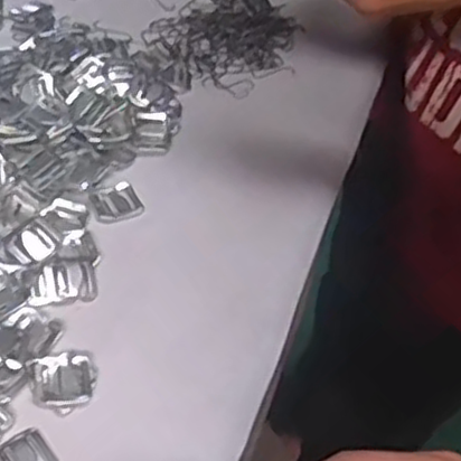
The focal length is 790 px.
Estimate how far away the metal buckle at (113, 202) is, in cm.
57.9
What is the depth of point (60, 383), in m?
0.479
